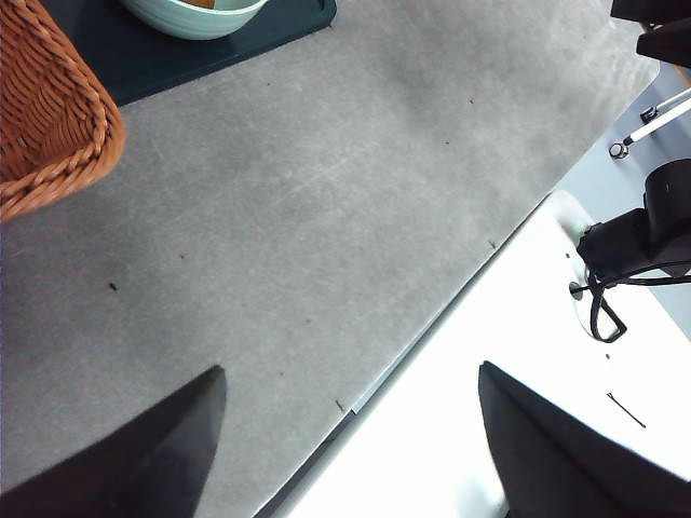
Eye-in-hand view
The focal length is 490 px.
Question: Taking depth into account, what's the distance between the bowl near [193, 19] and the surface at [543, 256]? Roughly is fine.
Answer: 15 inches.

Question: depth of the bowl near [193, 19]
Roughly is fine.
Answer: 12 inches.

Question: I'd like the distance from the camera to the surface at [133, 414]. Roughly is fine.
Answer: 11 inches.

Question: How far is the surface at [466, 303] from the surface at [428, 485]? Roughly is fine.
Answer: 6 inches.

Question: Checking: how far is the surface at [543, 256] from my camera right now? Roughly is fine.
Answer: 19 inches.

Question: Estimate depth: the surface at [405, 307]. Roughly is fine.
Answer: 15 inches.

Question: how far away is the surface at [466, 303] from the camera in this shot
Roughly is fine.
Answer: 16 inches.

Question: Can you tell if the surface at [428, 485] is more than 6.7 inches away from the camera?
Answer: Yep.

